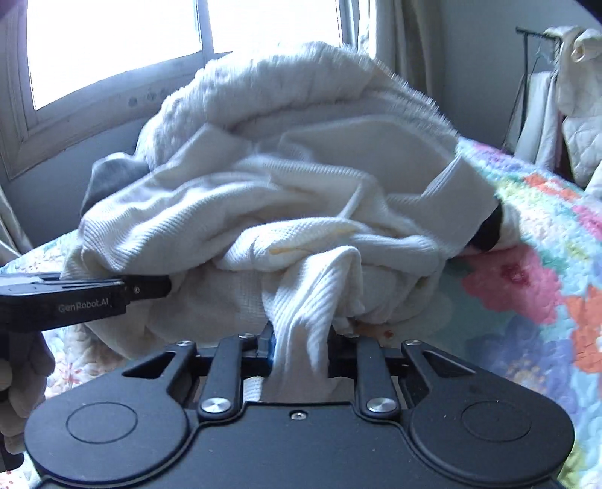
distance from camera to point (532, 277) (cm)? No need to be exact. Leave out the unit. 26
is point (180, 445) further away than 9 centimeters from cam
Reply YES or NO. NO
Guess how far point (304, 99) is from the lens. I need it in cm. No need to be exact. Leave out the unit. 27
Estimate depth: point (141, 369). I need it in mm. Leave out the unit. 71
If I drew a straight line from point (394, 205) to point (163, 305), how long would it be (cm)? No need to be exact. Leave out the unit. 20
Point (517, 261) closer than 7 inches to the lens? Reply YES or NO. NO
